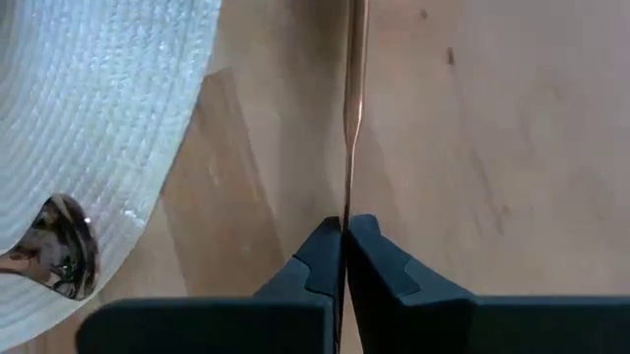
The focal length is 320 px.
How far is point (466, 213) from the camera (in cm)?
10.1
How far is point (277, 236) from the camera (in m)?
0.12
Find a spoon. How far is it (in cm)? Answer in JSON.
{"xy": [53, 256], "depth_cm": 12.3}
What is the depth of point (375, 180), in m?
0.11
